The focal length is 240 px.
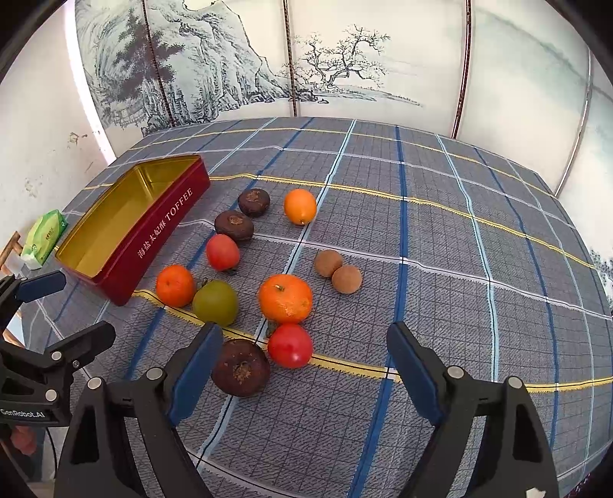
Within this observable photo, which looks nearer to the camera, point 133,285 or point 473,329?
point 473,329

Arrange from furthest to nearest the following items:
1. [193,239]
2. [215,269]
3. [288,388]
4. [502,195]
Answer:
[502,195] > [193,239] > [215,269] > [288,388]

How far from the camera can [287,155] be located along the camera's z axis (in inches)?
14.72

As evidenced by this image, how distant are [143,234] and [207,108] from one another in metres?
0.68

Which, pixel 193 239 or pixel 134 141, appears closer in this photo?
pixel 193 239

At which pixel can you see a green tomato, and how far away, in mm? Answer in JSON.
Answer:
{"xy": [214, 302], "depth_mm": 167}

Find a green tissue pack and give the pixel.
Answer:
[46, 237]

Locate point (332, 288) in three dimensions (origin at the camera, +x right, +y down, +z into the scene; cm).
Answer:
(2.4, 2.4, 20.5)

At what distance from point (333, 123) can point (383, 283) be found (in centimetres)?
44.1

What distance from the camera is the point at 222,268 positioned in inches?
8.26

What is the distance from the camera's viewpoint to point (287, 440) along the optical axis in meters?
0.13

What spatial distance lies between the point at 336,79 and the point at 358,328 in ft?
2.18

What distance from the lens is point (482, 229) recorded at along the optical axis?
9.50 inches

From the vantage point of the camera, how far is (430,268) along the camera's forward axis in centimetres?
21.0

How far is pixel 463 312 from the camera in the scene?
17.7cm

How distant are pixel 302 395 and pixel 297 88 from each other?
0.75 meters

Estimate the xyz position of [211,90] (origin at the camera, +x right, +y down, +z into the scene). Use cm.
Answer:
(-31.4, -57.3, 59.6)

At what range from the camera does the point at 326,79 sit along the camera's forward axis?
52.7 centimetres

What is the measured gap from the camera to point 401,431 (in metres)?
0.12
